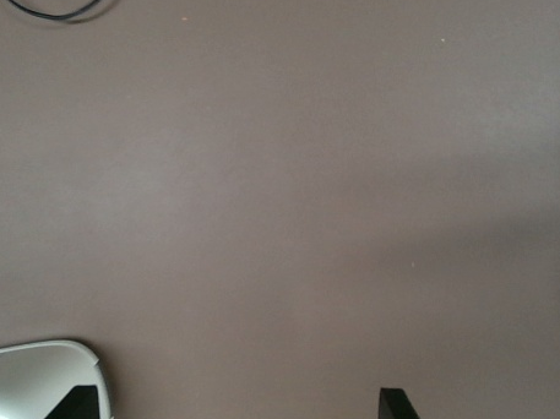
The toaster seen at [9, 384]: less than 30 cm from camera?
No.

Point [38, 404] or point [485, 292]: which one is nearer the camera?
point [38, 404]

Between point [507, 152] and the toaster seen at [9, 384], how far is it? (in cm) Leave out the unit.
55.4

Looking at this photo, what's the depth of point [460, 102]? (in cm) Leave out the unit.
51.5

Compute the depth of point [515, 81] in camera coordinates. (in cm) Leave out the unit.
51.1

